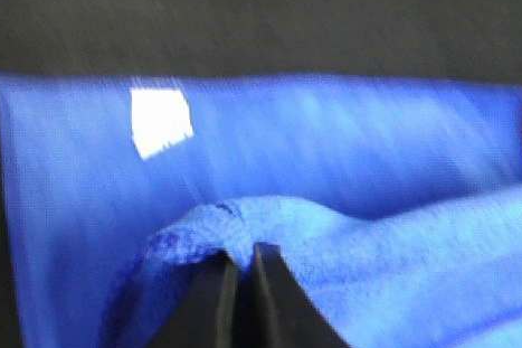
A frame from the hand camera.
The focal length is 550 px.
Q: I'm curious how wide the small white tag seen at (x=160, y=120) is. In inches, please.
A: Maybe 1.1in.
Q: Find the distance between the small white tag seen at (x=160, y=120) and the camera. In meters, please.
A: About 0.251m from the camera.
